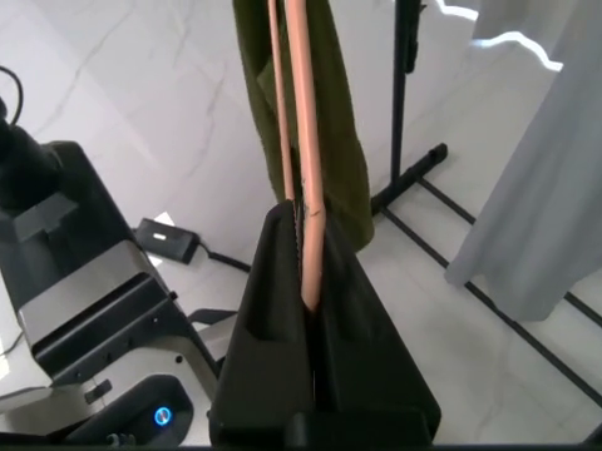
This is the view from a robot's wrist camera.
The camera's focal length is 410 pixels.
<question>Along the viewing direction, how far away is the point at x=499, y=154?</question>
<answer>Depth: 1.221 meters.</answer>
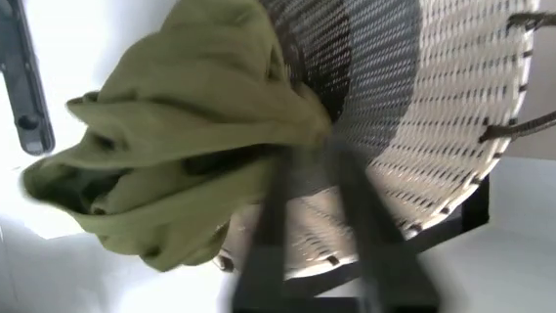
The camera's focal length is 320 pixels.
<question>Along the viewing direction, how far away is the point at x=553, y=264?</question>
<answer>Depth: 0.737 meters.</answer>
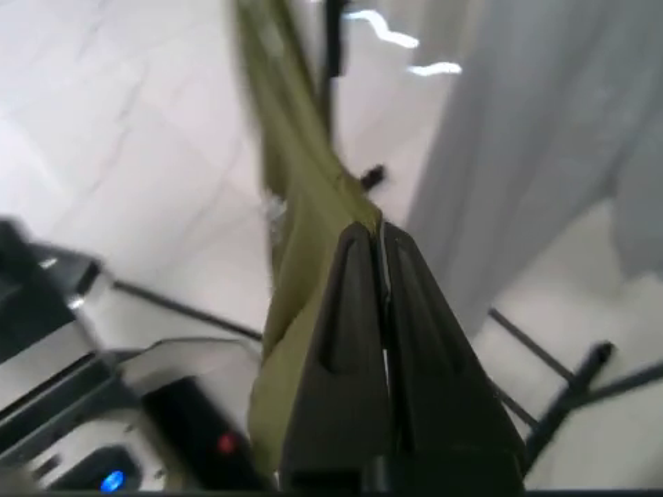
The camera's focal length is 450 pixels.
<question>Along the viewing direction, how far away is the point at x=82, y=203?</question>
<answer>Depth: 1.229 meters.</answer>
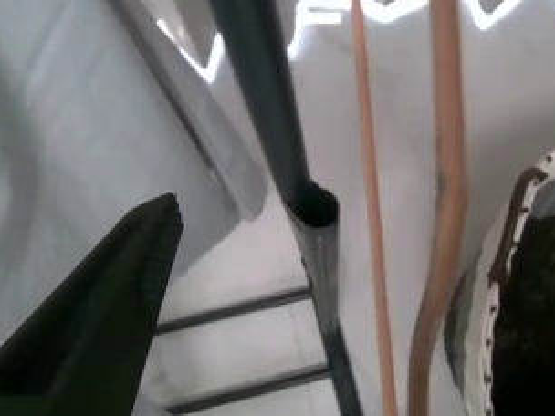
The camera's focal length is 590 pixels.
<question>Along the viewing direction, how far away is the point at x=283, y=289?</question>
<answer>Depth: 1.072 meters.</answer>
